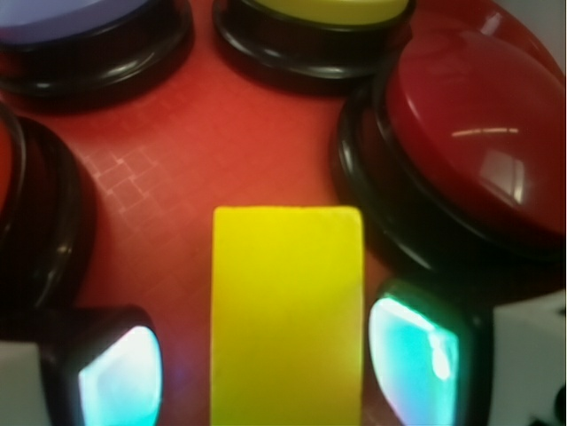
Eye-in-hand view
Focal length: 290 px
- Give me the direct distance from pixel (x=475, y=75) to pixel (x=333, y=58).
[A] 4.4 centimetres
[B] 2.3 centimetres
- [A] 4.4 centimetres
- camera to pixel (x=254, y=149) distance pls
[A] 32.7 centimetres
[B] 5.1 centimetres
[C] 9.5 centimetres
[D] 17.6 centimetres
- [C] 9.5 centimetres
- dist pixel (x=225, y=13) to pixel (x=254, y=149)?
[A] 10.2 centimetres
[B] 5.5 centimetres
- [B] 5.5 centimetres
- Let me know the depth of pixel (x=225, y=13).
[A] 5.0 centimetres
[B] 21.7 centimetres
[C] 10.4 centimetres
- [C] 10.4 centimetres
- What's the range from the camera to pixel (x=475, y=75)?
[A] 7.1 centimetres
[B] 15.1 centimetres
- [A] 7.1 centimetres
- From this vantage point, how far off is pixel (x=267, y=21)?
[A] 4.8 centimetres
[B] 9.4 centimetres
- [B] 9.4 centimetres
- Let me know the depth of pixel (x=159, y=67).
[A] 2.6 centimetres
[B] 5.1 centimetres
[C] 19.3 centimetres
[D] 9.9 centimetres
- [D] 9.9 centimetres
- Of the two, pixel (x=333, y=58) and pixel (x=457, y=15), which is closest to the camera?
[A] pixel (x=457, y=15)
[B] pixel (x=333, y=58)
- [B] pixel (x=333, y=58)
